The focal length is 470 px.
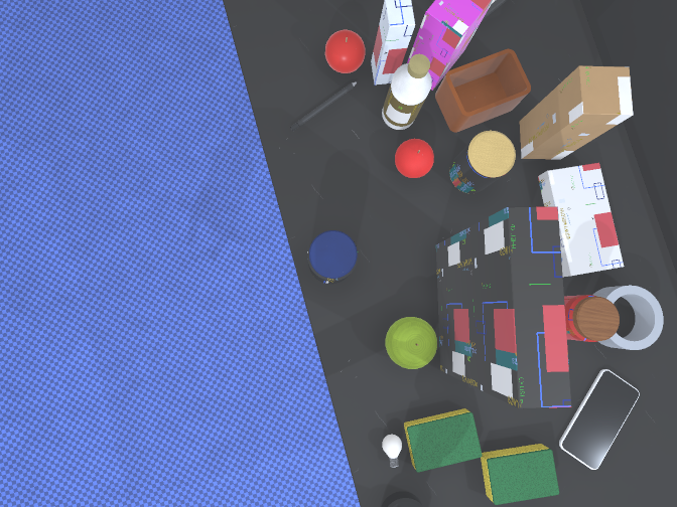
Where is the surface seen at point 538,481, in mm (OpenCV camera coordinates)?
(312, 355, 729)

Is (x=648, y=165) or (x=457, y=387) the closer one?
(x=457, y=387)

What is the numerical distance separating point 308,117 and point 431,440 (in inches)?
22.29

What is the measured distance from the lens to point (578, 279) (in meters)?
0.807

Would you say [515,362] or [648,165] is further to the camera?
[648,165]

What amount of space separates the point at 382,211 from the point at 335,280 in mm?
178

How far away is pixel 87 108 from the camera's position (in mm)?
1717

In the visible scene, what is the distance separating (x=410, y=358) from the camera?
0.708 m

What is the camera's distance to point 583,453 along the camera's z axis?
2.508 ft

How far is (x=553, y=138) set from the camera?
0.726m

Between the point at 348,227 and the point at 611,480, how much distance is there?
603 mm

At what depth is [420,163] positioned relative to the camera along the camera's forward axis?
2.490 feet

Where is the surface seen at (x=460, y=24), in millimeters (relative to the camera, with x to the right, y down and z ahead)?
(176, -329, 672)

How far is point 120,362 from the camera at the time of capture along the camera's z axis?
5.312 ft

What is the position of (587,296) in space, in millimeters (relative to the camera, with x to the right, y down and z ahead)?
(365, 62, 683)

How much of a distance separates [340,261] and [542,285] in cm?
28.1

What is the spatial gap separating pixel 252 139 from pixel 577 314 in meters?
1.353

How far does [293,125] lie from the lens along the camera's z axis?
0.806 m

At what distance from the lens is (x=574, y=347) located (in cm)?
79.2

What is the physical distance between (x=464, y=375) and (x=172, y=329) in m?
1.245

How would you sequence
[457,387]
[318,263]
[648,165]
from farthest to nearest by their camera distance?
[648,165] → [457,387] → [318,263]

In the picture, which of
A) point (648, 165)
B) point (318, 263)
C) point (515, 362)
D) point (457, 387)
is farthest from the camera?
point (648, 165)

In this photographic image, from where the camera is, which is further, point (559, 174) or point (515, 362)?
point (559, 174)
